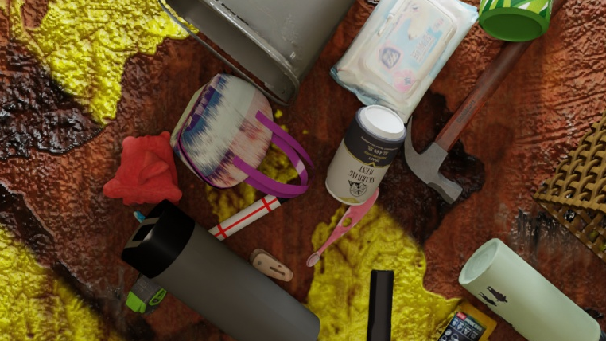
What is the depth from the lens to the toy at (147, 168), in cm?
84.2
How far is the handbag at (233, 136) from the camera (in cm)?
86.9
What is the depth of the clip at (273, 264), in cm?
91.1
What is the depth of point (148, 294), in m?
0.868
